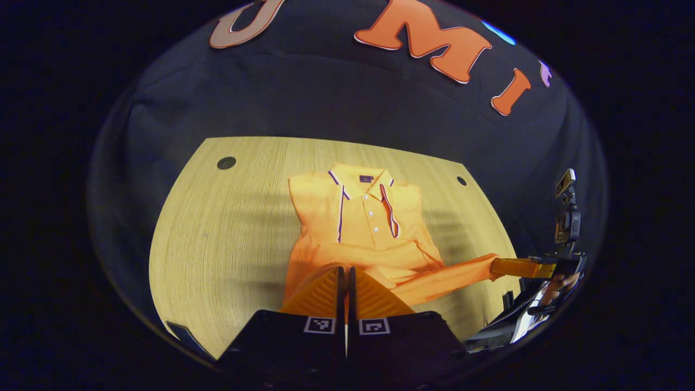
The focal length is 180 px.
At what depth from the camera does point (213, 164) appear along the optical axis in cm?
37.8

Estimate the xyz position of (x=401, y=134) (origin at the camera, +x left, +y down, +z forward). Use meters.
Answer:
(-0.194, -0.264, 0.561)

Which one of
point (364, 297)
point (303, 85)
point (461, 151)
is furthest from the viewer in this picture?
point (461, 151)

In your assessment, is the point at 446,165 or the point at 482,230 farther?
the point at 446,165

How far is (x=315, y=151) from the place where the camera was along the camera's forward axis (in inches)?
20.02

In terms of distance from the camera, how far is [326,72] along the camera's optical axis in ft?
1.090

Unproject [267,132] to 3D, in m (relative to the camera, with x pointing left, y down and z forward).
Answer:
(0.257, -0.245, 0.479)

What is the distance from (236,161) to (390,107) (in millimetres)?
490

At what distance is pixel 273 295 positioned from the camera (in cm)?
22.5

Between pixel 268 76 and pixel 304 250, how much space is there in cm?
48.5

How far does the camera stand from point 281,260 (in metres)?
0.272

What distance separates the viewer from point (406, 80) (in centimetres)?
36.7

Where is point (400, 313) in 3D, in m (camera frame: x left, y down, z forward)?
(-0.030, 0.074, 0.076)

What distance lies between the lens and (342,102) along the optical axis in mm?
434

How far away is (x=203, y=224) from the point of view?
0.870 feet

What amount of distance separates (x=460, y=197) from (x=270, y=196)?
1.965ft

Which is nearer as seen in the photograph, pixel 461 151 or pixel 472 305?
pixel 472 305

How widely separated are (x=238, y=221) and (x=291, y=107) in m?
0.376

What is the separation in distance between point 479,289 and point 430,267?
19.4cm

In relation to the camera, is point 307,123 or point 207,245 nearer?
point 207,245

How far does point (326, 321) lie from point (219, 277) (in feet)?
0.899

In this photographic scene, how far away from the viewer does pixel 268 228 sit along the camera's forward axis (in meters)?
0.305

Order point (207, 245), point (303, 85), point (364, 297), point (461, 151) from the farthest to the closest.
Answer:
1. point (461, 151)
2. point (303, 85)
3. point (207, 245)
4. point (364, 297)
